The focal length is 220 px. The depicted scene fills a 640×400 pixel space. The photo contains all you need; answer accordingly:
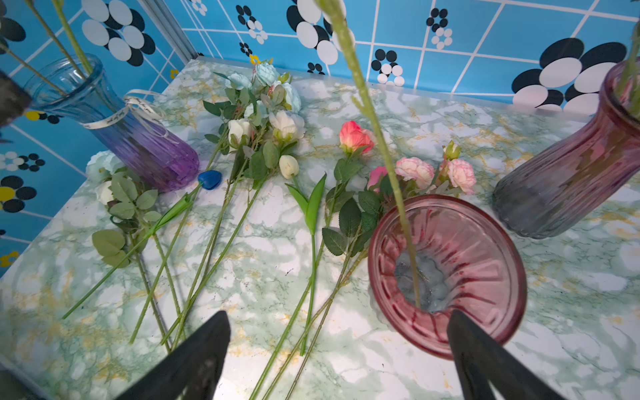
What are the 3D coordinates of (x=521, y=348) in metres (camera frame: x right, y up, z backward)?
(0.248, -0.188, -0.294)

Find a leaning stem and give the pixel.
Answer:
(380, 145)

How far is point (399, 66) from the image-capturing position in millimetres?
522

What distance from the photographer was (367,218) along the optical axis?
0.371 metres

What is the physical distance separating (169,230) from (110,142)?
0.163 metres

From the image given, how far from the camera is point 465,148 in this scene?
438 millimetres

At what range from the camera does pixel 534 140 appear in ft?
1.400

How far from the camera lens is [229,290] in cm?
36.6

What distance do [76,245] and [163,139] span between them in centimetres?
26.4

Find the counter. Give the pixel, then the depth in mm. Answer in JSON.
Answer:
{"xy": [572, 328], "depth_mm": 297}

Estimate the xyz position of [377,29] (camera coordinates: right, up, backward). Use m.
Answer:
(0.095, 0.329, -0.473)

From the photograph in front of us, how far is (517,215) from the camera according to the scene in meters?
0.330

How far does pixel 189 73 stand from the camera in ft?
2.124

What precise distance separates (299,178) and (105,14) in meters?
0.614

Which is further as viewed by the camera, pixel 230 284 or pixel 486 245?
pixel 230 284

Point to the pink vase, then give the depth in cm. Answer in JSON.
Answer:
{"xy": [484, 249], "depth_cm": 16.0}

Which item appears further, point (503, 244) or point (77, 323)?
point (77, 323)

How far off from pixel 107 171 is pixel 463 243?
63.0 cm

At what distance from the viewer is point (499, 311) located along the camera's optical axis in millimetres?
139

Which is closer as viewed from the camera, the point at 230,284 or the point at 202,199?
the point at 230,284
